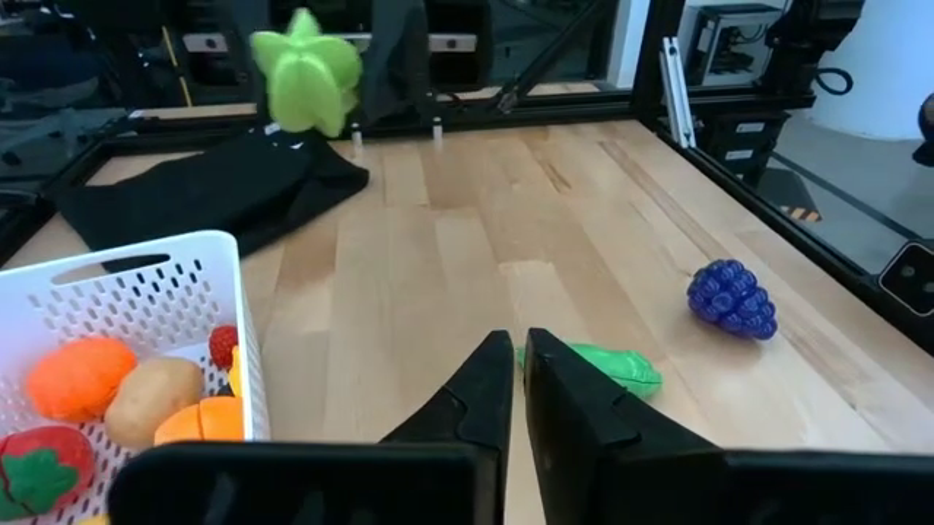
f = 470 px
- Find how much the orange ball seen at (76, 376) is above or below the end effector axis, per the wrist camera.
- down by 96 mm
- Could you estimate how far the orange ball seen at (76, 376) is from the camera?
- 269 mm
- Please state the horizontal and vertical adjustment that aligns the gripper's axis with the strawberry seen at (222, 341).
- left by 176 mm; down by 98 mm
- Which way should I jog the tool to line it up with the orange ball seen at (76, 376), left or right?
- left
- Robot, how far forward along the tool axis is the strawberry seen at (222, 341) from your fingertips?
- 179 mm
